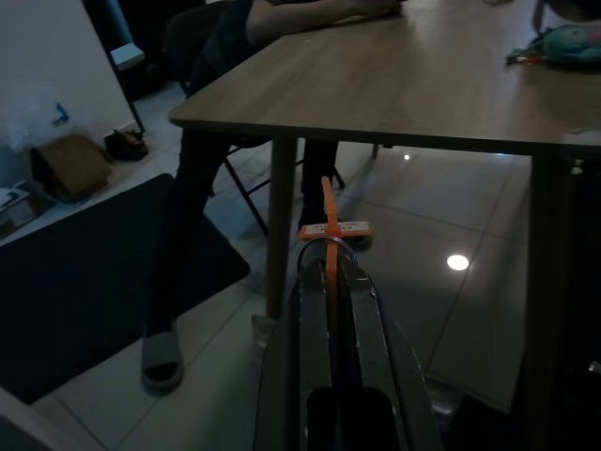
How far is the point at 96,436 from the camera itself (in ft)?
3.018

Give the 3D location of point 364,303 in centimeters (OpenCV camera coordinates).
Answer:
(1.4, 1.7, 8.2)

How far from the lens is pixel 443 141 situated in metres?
0.428

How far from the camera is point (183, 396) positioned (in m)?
0.954

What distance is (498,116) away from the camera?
436mm

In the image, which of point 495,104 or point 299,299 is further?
point 495,104

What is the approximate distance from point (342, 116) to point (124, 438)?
0.909 meters

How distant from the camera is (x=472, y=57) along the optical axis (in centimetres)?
58.5

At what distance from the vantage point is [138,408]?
0.949 meters

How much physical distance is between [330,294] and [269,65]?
74.1 cm

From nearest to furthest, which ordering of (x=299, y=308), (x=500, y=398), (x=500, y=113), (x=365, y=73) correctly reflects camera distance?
(x=299, y=308), (x=500, y=113), (x=365, y=73), (x=500, y=398)

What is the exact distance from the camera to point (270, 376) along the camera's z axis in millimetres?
70

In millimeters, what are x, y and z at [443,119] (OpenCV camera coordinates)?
(171, -127, 454)

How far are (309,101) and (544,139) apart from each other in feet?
1.038

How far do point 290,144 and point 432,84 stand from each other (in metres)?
0.257

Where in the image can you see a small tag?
(331,226)

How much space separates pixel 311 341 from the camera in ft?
0.234

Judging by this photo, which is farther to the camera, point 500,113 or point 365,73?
point 365,73
